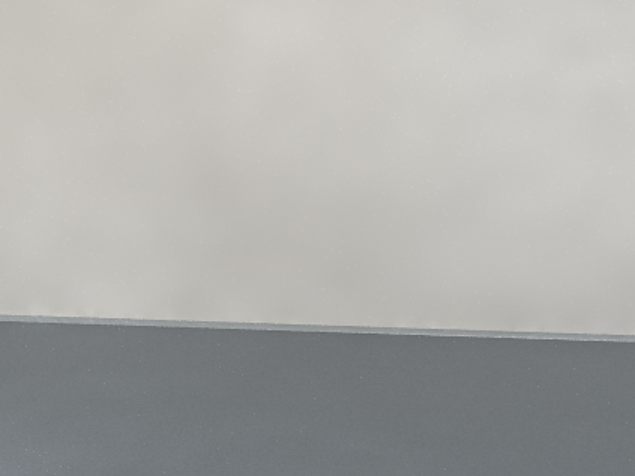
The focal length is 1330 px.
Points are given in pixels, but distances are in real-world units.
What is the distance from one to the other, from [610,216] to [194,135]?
2372 millimetres

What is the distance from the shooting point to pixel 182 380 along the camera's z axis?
679 centimetres

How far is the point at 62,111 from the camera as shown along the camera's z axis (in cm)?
735

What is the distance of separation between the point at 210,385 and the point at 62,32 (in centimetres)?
212

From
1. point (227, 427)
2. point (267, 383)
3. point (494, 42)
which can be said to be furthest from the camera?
point (494, 42)

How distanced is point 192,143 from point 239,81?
0.43 meters

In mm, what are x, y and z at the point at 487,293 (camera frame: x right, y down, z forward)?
(962, 317, 7688)

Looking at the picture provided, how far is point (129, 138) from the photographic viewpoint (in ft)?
24.3

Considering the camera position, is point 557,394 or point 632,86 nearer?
point 557,394

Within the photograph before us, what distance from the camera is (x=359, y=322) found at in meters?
7.70

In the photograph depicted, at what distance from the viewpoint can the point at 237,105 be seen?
24.2 feet

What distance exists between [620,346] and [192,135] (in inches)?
106

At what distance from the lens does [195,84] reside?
7335 millimetres

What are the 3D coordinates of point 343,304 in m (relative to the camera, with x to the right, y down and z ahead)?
(0.14, 0.38, 7.67)

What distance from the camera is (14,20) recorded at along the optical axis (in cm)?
721

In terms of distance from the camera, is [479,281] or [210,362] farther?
[479,281]

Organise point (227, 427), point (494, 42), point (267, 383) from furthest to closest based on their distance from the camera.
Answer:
point (494, 42), point (267, 383), point (227, 427)

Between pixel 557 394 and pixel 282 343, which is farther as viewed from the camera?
pixel 282 343

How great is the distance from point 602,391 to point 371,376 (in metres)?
1.18

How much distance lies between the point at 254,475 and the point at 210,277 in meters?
2.08

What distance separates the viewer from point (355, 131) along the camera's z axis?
743cm

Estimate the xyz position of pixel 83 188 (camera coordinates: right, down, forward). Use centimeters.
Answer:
(-132, -28, 746)

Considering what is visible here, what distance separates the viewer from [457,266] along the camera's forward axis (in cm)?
764
